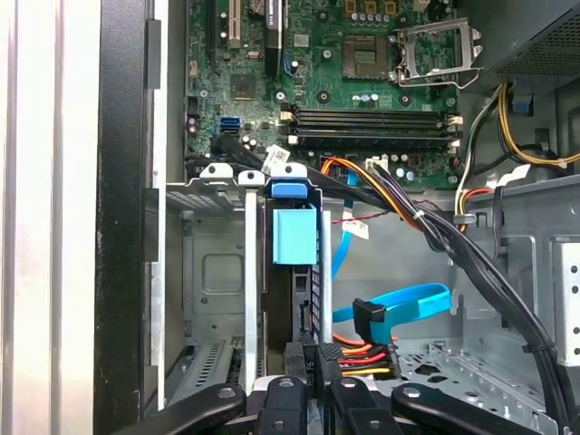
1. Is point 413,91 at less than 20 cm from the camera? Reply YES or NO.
NO.
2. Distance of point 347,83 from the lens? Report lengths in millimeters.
Somewhere near 321 mm.
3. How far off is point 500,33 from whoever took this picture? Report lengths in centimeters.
Maybe 28.0 cm.
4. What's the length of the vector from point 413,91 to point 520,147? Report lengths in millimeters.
I'd say 119 mm.
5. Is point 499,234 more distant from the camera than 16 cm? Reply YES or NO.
YES.
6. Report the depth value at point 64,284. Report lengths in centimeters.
Depth: 31.2 cm.
